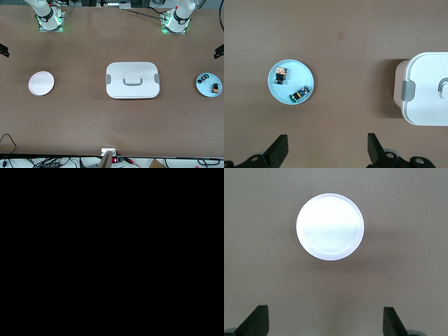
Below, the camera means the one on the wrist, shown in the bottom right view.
Report the white plate at pixel (x=330, y=226)'s offset above or below the gripper's aim line in the gripper's own frame.
A: down 5 cm
B: up 5 cm
B
